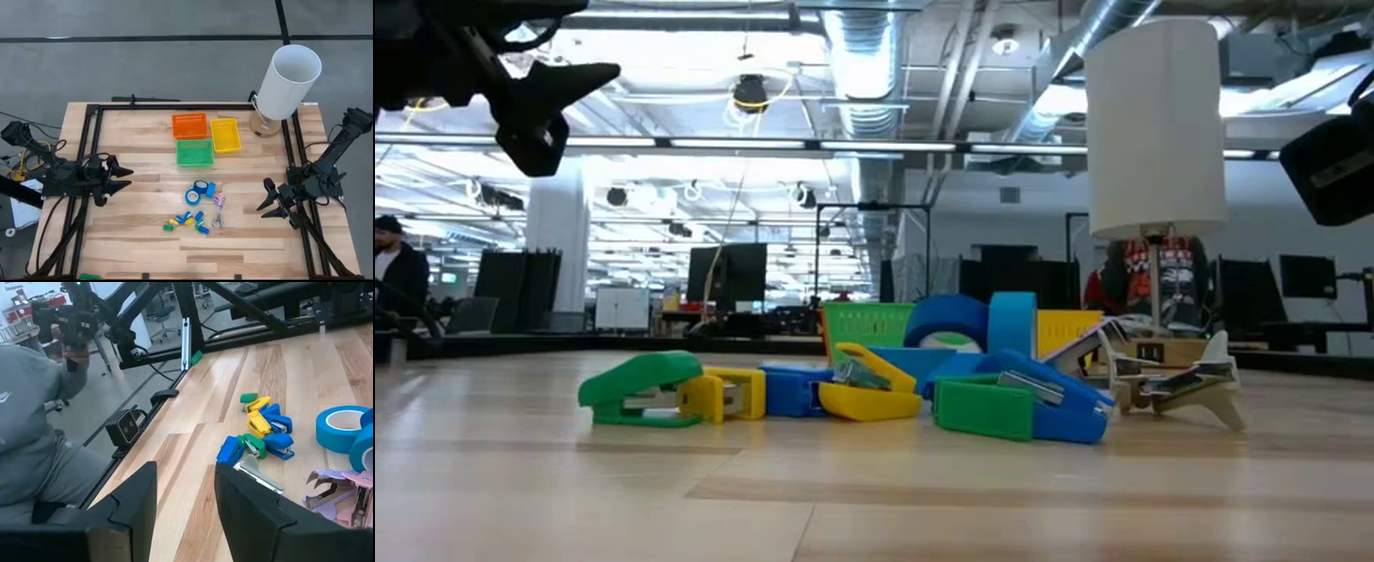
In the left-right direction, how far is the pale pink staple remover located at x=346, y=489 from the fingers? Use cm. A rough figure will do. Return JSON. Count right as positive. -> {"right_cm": 16}
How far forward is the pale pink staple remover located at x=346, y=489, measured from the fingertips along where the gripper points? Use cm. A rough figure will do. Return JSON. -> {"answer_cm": 11}
